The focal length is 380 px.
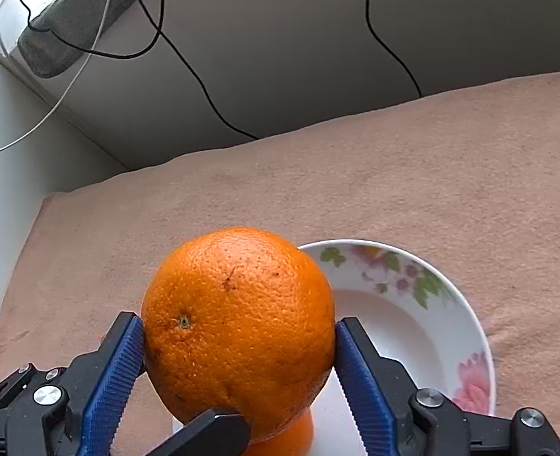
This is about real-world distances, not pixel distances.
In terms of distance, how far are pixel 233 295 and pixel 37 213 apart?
0.52 metres

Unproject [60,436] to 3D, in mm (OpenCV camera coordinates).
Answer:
(-42, 42, 57)

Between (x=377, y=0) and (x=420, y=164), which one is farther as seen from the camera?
(x=377, y=0)

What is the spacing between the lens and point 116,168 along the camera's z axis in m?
0.64

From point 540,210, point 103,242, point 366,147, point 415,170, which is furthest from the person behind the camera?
point 103,242

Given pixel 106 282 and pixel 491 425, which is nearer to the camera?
pixel 491 425

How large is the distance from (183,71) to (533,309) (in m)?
0.43

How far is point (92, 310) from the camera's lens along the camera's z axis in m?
0.33

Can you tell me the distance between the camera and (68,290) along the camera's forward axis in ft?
1.19

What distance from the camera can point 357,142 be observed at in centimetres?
28.2

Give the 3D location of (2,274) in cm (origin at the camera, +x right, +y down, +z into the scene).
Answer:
(-38.1, 6.7, 41.7)

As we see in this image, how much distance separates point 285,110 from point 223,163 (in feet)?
0.55

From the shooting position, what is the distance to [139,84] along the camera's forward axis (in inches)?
17.87

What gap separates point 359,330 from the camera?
10.7 cm

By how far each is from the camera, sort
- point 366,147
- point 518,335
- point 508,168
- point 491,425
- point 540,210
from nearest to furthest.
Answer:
point 491,425, point 518,335, point 540,210, point 508,168, point 366,147

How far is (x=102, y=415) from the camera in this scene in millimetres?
70

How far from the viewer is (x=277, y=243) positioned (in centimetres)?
11.8

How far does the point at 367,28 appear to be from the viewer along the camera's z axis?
1.142 ft

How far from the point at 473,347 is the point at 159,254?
26.0 centimetres

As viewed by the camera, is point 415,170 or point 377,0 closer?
point 415,170

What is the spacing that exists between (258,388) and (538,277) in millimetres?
174

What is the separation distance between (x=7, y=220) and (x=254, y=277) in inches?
19.60

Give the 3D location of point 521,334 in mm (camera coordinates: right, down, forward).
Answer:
(132, 56, 168)
